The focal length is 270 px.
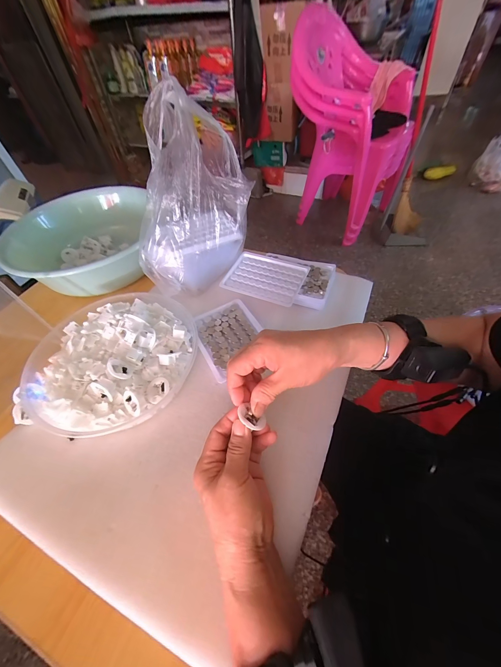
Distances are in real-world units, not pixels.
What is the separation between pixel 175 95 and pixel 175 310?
27.3 cm

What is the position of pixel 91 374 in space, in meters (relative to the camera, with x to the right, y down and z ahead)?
(-0.207, 0.053, 0.351)

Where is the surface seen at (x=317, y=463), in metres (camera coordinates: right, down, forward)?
(0.077, 0.149, 0.307)

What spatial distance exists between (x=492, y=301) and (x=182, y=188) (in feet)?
5.576

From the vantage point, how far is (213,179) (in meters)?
0.371

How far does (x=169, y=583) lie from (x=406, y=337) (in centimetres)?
33.1

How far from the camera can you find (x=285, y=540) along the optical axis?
262 millimetres

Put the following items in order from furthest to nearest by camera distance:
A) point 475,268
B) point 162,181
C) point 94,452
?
point 475,268, point 162,181, point 94,452

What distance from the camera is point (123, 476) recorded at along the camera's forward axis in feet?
0.985

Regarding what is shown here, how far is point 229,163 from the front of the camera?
407mm

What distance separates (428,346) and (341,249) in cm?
159.3

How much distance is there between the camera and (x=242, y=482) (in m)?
0.238

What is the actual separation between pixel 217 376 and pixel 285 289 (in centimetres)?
18.1

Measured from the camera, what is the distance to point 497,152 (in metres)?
1.933

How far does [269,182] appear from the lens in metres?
2.300

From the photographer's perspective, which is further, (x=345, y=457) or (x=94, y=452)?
(x=345, y=457)

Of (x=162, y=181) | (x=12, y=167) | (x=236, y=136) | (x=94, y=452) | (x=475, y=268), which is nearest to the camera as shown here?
(x=94, y=452)

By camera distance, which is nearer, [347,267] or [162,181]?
[162,181]

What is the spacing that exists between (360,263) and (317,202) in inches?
30.83

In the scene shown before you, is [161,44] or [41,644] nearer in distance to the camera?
[41,644]

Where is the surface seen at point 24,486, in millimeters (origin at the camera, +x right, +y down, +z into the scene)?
(-239, 161, 284)

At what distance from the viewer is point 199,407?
0.354 metres

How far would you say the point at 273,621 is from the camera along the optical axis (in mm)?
199
